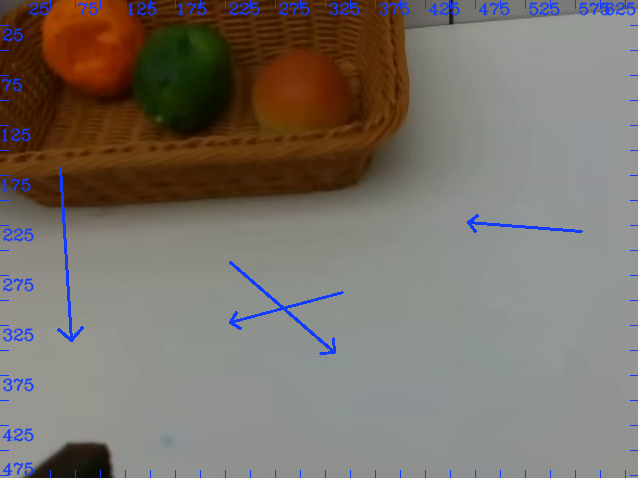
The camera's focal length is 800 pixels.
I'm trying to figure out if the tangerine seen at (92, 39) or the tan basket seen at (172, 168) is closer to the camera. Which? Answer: the tan basket
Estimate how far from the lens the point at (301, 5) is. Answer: 59.8 centimeters
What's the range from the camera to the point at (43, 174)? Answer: 49.3 centimeters
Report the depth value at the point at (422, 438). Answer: 40.4 centimeters
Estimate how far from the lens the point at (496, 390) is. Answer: 41.7 centimeters
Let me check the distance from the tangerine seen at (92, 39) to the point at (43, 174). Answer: 13.1 centimeters
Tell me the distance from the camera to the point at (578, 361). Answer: 42.1 centimeters
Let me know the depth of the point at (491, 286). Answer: 46.4 centimeters
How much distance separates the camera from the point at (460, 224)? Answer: 50.1 centimeters
